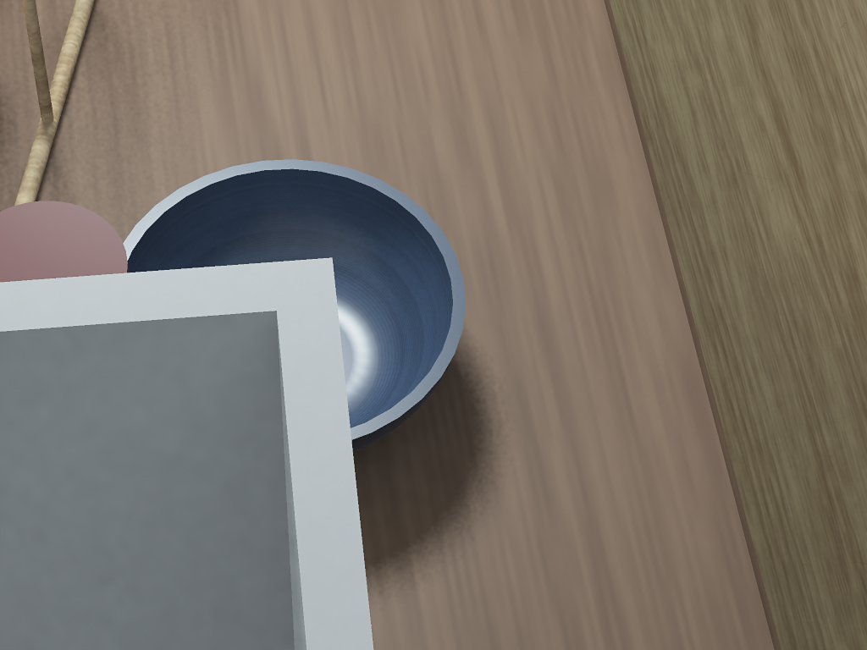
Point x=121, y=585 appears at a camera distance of 419 millimetres.
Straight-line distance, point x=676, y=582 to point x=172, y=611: 191 millimetres.
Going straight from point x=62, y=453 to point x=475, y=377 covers 246 millimetres.
